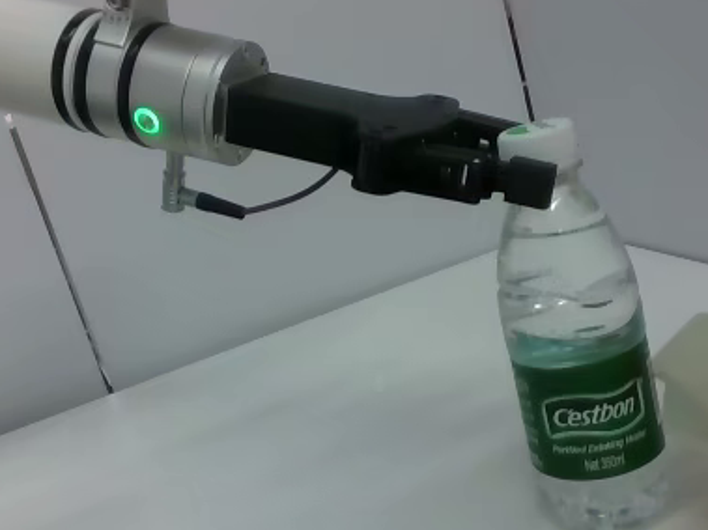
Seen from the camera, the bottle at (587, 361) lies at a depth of 19 inches.
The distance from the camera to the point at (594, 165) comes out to 36 inches.
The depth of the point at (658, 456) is 20 inches.
